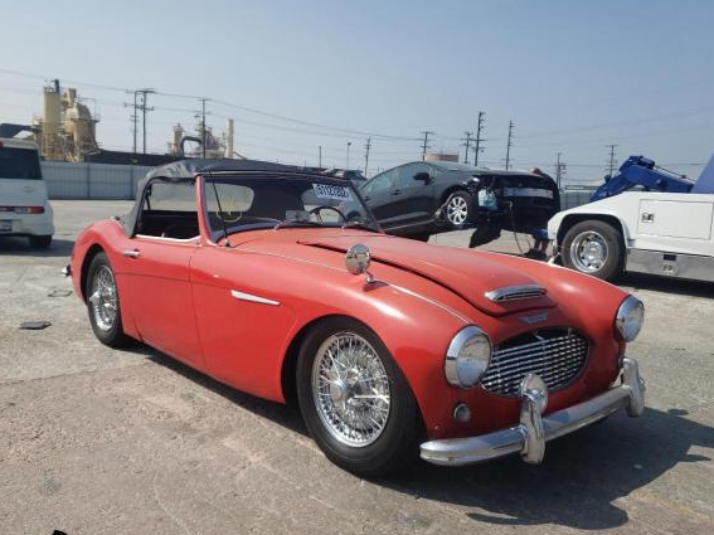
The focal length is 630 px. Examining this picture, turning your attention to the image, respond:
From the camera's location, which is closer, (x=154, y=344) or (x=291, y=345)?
(x=291, y=345)

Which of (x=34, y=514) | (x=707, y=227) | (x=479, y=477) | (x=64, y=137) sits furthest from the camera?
(x=64, y=137)

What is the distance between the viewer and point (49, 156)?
45.0 m

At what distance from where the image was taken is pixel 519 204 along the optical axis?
10225mm

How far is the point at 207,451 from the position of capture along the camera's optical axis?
3230mm

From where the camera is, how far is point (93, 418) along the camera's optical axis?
141 inches

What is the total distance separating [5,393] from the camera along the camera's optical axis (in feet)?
12.9

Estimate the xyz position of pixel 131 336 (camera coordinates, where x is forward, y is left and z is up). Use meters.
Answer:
(4.81, 1.73, -0.53)

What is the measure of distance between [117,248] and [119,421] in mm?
1612

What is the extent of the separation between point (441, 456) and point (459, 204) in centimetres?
762

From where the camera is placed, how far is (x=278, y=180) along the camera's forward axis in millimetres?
4545

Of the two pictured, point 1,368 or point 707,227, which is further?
point 707,227

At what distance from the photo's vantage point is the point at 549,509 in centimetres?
279

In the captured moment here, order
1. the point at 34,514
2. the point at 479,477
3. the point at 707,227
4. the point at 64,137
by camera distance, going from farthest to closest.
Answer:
the point at 64,137 → the point at 707,227 → the point at 479,477 → the point at 34,514

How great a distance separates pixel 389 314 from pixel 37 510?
1698mm

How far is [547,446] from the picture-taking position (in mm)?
3496

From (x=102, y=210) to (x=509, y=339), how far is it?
73.2ft

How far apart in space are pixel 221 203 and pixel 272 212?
0.38 m

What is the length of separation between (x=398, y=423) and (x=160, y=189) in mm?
2992

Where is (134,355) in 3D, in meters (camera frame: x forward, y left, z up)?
(4.86, 1.73, -0.68)

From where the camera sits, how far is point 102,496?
2.75 metres

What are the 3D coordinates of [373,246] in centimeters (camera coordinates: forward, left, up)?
(375, -10, 13)
